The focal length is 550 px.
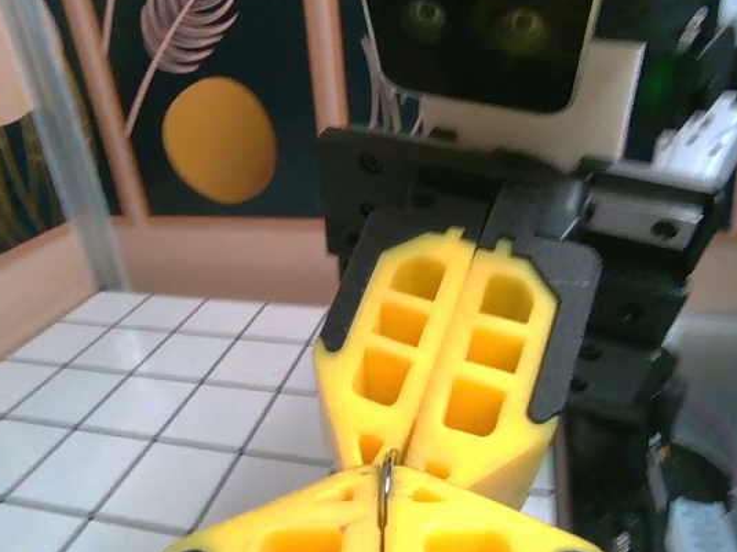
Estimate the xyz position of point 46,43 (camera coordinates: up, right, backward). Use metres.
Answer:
(0.331, -0.459, -0.783)

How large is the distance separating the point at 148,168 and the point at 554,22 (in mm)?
846

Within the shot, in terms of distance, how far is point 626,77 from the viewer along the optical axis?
108mm

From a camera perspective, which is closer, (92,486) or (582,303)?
(582,303)

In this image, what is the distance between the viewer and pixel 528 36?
102 millimetres

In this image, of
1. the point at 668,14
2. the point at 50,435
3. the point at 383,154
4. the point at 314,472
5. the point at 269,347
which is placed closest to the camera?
the point at 668,14

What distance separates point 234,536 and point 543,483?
471 millimetres

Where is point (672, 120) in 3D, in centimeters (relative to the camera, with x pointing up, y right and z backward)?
(6.5, 12.8, -22.9)

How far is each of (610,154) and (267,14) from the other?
26.59 inches

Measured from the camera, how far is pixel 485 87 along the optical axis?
11.6 centimetres

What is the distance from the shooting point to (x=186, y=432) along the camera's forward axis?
1.872ft

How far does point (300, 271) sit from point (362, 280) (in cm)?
74.1

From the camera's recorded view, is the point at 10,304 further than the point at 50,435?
Yes

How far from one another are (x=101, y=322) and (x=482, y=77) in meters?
0.808

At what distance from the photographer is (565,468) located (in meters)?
0.476

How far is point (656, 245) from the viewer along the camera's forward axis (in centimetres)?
13.4

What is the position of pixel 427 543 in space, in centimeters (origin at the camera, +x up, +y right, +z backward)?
(-3.4, 0.8, -6.9)

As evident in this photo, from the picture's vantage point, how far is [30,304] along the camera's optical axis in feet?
2.669

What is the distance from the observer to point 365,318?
0.376 feet

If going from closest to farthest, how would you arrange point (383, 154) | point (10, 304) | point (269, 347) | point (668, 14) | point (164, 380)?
point (668, 14)
point (383, 154)
point (164, 380)
point (269, 347)
point (10, 304)

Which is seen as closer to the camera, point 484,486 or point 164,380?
point 484,486

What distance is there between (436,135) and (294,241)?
704 millimetres

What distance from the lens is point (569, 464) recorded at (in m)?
0.472
